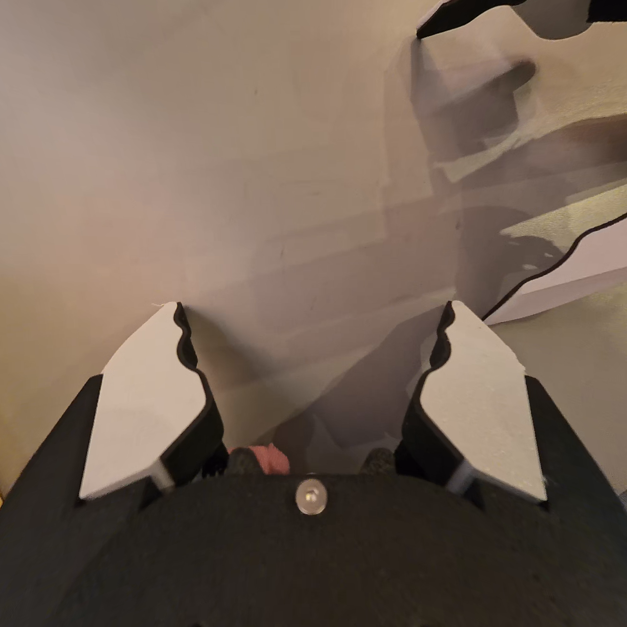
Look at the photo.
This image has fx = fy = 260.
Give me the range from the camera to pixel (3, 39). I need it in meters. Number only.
0.150

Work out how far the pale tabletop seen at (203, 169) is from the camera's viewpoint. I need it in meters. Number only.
0.143

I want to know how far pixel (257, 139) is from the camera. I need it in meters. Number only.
0.145

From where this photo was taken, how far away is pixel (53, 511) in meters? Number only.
0.051

